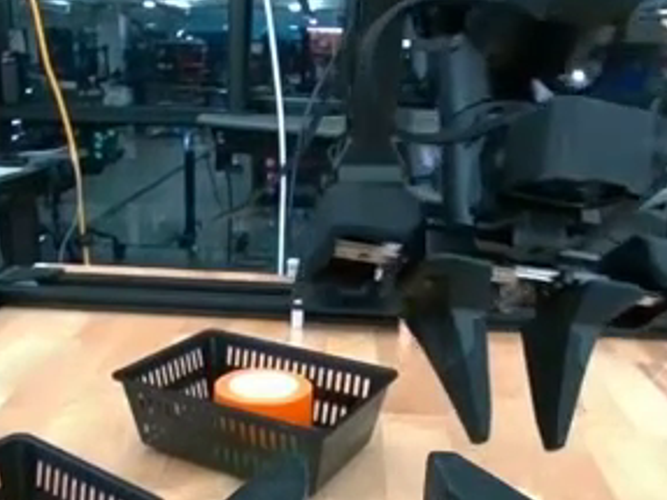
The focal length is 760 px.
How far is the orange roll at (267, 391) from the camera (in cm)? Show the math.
Actual span: about 6.5 cm
Endpoints: (217, 380), (312, 402)
Span in pixels = sqrt((312 - 217)^2 + (402 - 380)^2) = 98 px
Distance = focal length * actual span / span in pixels = 760 * 6.5 / 98 = 50.4 cm
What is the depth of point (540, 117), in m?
0.298
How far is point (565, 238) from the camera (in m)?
0.331
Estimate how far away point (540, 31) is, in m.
0.332
